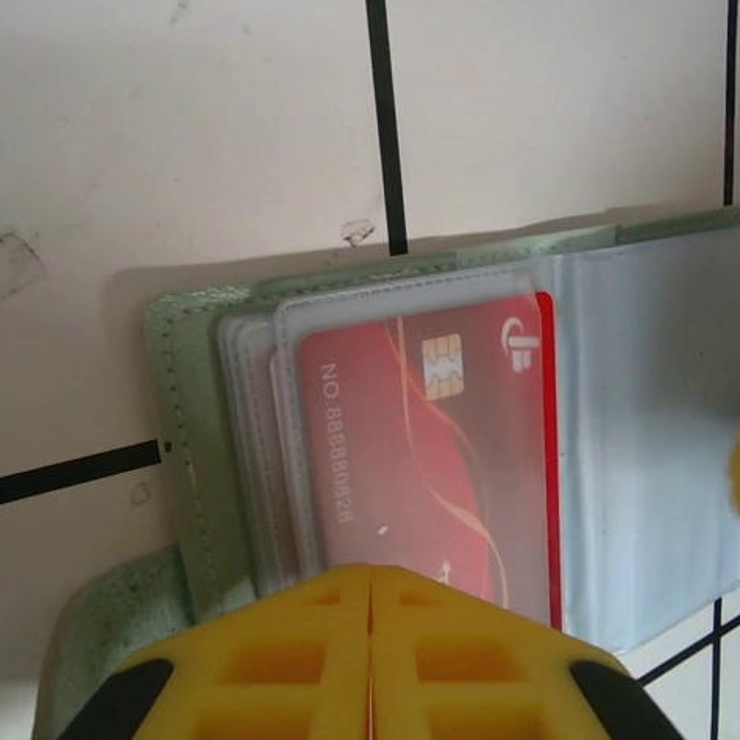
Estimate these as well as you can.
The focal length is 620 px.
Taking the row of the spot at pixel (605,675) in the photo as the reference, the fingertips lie above it.
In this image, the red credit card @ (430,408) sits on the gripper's right.
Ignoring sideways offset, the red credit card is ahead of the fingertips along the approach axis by 2.7 centimetres.
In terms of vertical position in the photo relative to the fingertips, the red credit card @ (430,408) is further up.
